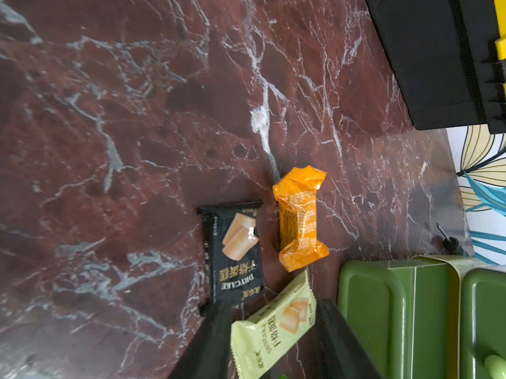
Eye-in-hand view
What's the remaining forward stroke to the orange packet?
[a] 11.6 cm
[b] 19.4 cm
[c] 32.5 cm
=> a
